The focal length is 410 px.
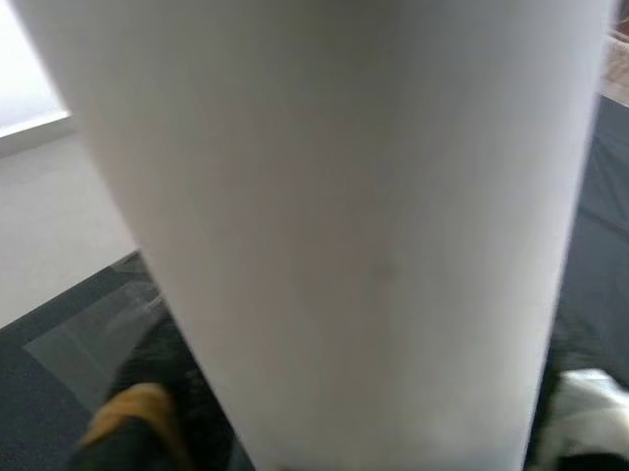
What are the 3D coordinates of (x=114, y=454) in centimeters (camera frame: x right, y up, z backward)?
(-2.9, -3.2, -6.0)

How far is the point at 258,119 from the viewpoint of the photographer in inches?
1.74

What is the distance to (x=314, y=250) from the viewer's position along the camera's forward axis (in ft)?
0.159

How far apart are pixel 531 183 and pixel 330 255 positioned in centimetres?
2.5

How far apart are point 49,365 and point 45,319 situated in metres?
0.023

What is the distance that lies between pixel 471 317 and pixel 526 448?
0.095 ft

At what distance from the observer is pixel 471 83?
0.042 meters

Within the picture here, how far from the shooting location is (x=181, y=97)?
44 millimetres

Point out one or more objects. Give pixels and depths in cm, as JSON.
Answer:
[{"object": "tube", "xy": [342, 215], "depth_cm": 4.7}]

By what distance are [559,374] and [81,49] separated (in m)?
0.078

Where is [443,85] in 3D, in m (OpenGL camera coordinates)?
(0.014, 0.016, -0.042)

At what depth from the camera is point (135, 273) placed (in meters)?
0.205

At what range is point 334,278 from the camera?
5.0cm

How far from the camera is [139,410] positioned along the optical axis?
0.063 meters

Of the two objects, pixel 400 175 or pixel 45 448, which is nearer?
pixel 400 175

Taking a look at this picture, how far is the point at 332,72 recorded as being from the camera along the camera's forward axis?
0.136 feet

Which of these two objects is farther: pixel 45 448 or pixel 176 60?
pixel 45 448
